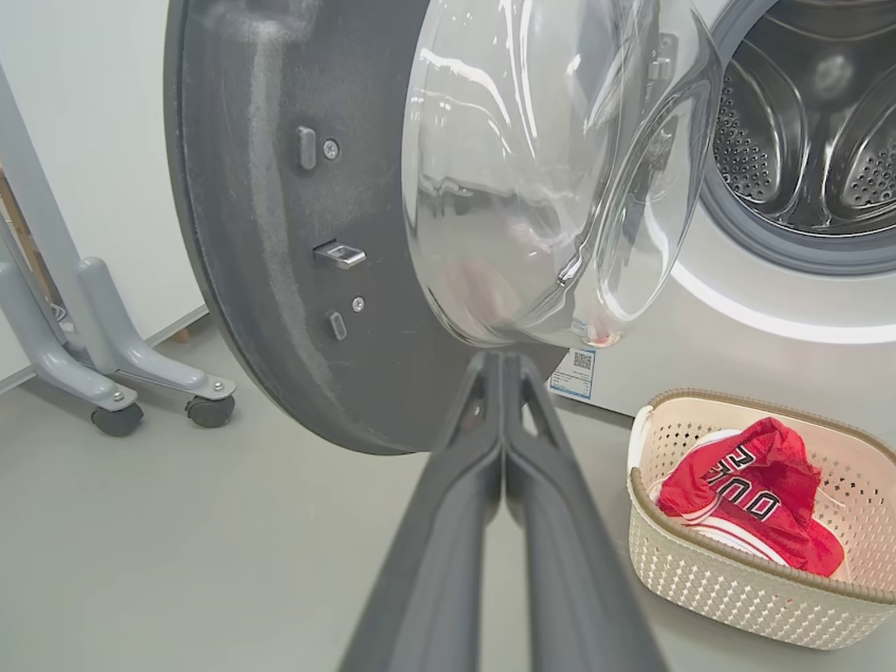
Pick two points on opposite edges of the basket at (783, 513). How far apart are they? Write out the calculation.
Physical span ~ 24.1 cm
Opposite edges: (754, 632), (809, 414)
Span in pixels = sqrt((809 - 754)**2 + (632 - 414)**2) = 225 px
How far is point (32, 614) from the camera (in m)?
0.506
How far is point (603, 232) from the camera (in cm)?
29.8
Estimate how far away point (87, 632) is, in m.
0.496
